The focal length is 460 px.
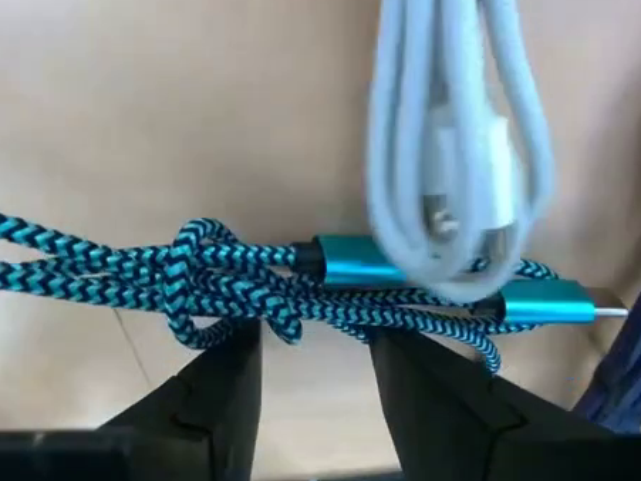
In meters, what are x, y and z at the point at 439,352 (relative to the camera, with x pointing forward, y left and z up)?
(0.086, -0.022, -0.020)

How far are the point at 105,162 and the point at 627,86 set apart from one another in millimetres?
92

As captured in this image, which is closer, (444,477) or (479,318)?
(444,477)

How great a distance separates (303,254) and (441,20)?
42mm

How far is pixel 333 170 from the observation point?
0.281ft

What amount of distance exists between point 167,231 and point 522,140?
0.066 metres

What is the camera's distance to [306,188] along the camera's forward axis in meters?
0.087

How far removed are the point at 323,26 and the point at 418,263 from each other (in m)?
0.041

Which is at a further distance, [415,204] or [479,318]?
[479,318]

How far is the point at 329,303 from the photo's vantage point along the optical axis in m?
0.085

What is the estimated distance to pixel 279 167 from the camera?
0.085m

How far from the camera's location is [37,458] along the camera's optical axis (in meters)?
0.033

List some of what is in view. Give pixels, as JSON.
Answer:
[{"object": "white cable", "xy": [456, 147]}, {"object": "teal braided USB cable", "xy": [100, 261]}]

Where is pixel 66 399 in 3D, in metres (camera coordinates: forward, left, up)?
(0.112, 0.066, -0.041)

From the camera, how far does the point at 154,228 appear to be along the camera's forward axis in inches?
3.53

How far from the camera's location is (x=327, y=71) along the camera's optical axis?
0.077 m

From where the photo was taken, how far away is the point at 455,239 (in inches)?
2.90

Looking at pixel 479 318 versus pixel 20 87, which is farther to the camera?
pixel 479 318
